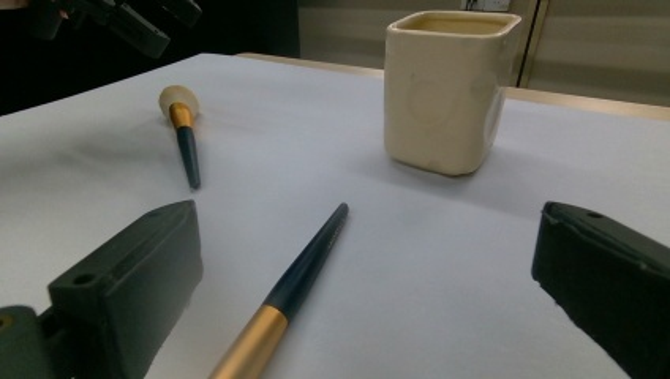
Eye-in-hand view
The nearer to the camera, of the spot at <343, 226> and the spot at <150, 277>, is the spot at <150, 277>.
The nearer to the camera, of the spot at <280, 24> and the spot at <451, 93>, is the spot at <451, 93>.
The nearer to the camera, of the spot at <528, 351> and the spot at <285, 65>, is the spot at <528, 351>.
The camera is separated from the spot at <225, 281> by 8.1 inches.
